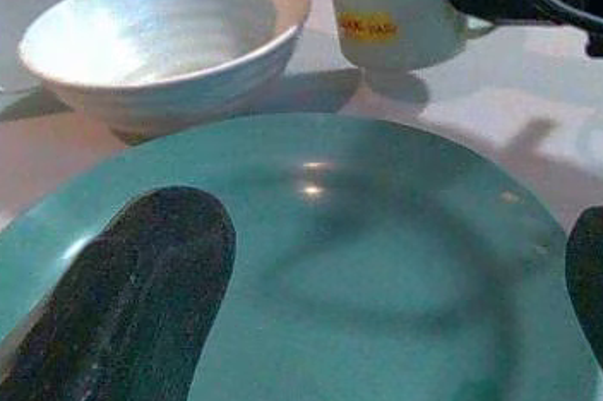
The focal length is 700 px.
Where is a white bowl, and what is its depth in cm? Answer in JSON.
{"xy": [161, 50], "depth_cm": 42.8}
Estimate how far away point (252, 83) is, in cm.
34.4
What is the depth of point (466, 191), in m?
0.29
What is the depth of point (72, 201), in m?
0.30
